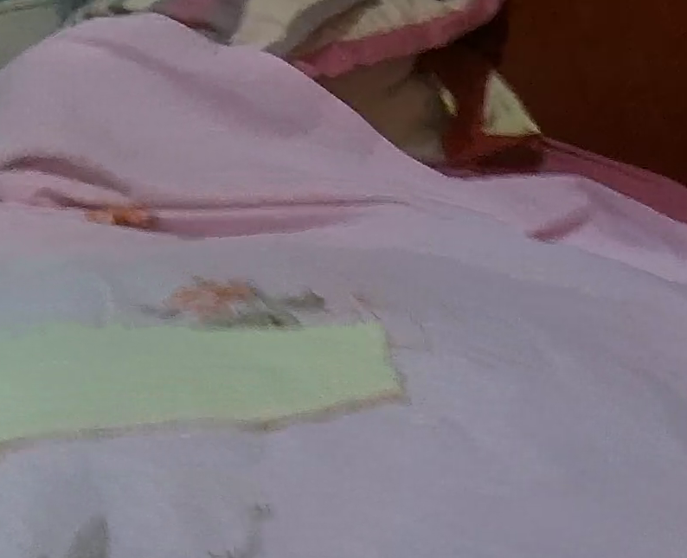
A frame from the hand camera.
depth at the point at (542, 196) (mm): 492
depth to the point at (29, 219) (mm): 540
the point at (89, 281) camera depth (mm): 434
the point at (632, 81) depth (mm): 597
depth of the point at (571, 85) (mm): 673
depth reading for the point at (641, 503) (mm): 211
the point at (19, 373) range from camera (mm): 322
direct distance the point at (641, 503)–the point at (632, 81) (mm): 515
